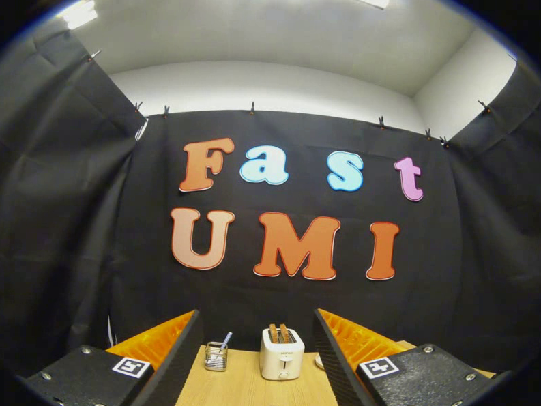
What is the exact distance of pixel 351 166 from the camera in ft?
3.383

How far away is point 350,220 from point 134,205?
101.6cm

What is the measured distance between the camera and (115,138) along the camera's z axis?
96.1cm

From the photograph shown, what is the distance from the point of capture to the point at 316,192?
38.53 inches

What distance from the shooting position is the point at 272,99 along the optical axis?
154.5cm

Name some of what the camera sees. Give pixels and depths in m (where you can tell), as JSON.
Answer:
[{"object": "white toaster", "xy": [282, 354], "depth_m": 0.508}, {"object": "wooden tabletop", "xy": [228, 402]}, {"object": "small wire holder", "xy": [215, 357]}]

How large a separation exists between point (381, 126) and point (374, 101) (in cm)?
75.8

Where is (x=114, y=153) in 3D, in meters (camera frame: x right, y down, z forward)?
(-0.817, -0.324, 0.948)

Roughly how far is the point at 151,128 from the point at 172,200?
603 mm

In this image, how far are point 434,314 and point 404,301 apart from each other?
0.262 m

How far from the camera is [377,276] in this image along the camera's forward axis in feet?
2.826

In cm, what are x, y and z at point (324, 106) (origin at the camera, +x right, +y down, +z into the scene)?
(41.9, -85.9, 155.0)

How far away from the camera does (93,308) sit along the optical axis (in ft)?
2.056

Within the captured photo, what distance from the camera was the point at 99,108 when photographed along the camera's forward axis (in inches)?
30.20

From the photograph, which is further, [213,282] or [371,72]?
[371,72]

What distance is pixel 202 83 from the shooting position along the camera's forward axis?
1.621 meters

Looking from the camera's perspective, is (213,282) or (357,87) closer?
(213,282)

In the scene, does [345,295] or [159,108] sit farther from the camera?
[159,108]
